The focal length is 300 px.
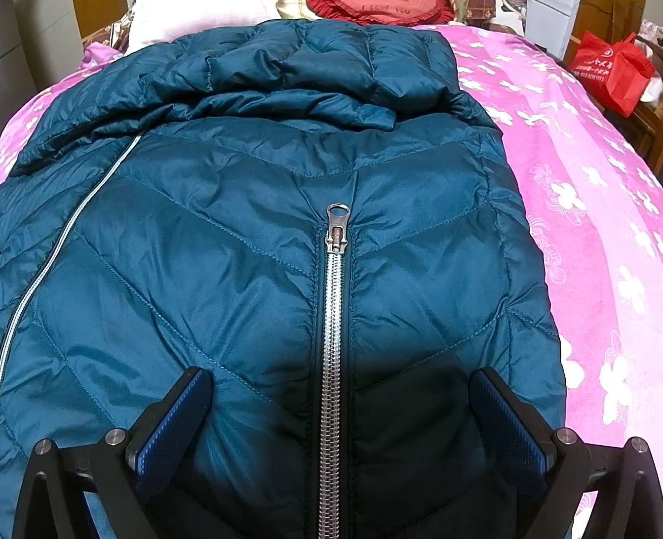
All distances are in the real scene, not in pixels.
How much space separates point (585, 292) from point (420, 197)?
124 millimetres

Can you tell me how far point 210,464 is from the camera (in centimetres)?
8.2

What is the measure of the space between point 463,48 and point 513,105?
0.332 metres

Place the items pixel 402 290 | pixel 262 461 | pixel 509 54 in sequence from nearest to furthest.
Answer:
pixel 262 461 → pixel 402 290 → pixel 509 54

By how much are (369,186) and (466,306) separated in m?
0.076

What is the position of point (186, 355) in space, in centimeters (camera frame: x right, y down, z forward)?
(-5.6, 3.2, 10.4)

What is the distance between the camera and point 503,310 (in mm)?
111

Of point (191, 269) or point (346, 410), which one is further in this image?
point (191, 269)

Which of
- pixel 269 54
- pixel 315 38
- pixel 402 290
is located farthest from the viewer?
pixel 315 38

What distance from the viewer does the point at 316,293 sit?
119mm

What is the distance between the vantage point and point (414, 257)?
0.415ft

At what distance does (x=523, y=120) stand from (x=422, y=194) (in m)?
0.258

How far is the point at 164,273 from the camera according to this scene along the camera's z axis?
0.120 m

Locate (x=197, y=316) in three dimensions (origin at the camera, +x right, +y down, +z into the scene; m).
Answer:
(-0.052, 0.018, 0.110)

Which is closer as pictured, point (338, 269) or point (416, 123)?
point (338, 269)

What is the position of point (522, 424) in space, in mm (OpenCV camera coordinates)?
(54, 43, 65)

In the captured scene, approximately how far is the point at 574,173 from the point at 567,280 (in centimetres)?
16.0

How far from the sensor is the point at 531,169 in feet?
0.695

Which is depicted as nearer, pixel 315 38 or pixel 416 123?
pixel 416 123

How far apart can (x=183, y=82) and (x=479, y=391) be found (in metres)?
0.260

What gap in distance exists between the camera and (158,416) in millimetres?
71

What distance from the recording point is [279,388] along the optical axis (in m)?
0.098

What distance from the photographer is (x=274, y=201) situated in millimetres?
143
